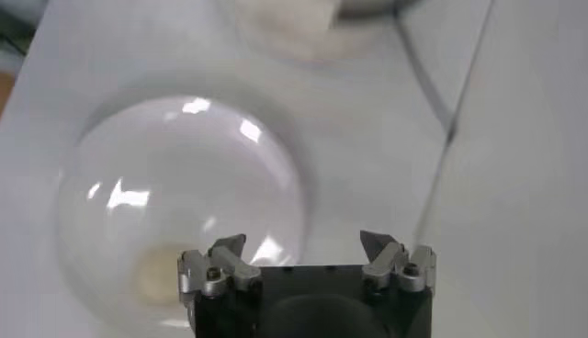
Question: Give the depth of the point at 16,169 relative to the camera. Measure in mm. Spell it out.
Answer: Three hundred seventy-one millimetres.

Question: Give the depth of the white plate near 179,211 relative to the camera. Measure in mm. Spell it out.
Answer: Four hundred nine millimetres.

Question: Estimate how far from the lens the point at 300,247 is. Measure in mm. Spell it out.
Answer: Four hundred twenty-eight millimetres.

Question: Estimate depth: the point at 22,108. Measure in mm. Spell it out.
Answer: Three hundred seventy-one millimetres.

